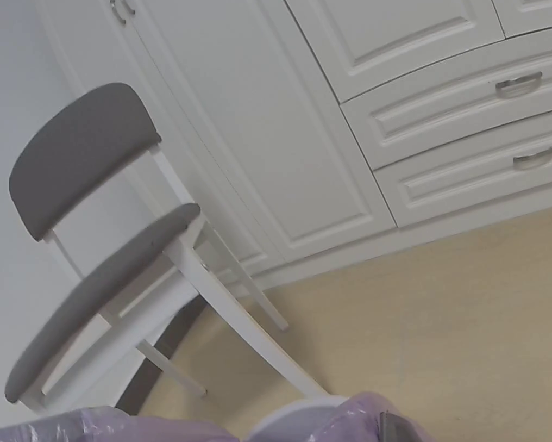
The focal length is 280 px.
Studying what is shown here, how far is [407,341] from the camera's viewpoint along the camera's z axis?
1.595ft

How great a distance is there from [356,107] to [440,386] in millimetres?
614

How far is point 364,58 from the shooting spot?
1.890 feet

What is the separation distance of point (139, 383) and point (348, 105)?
1.175 metres

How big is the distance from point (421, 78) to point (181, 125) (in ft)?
2.179

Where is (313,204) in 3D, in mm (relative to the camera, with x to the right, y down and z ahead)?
(106, -47, 815)

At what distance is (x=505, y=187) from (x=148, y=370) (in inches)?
53.95

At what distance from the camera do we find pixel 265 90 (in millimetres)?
708

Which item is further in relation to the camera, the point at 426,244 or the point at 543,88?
the point at 426,244

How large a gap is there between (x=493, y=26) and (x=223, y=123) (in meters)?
0.692

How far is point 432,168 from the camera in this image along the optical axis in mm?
619

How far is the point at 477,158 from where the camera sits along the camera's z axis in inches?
21.90

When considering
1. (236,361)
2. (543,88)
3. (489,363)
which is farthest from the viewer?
(236,361)

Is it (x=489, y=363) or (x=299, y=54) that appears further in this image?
(x=299, y=54)

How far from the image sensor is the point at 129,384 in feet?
3.186

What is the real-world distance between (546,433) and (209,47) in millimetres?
1032

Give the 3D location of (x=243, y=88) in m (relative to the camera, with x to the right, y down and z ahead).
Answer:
(-0.097, -0.336, 0.729)

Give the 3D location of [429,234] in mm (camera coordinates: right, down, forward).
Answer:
(429, 28, 719)

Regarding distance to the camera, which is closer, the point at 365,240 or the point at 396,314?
the point at 396,314

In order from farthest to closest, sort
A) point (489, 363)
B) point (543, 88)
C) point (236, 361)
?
point (236, 361), point (543, 88), point (489, 363)

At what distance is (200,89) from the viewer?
77.9 centimetres

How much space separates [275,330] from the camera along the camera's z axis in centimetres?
82.2

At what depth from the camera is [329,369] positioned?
0.555m
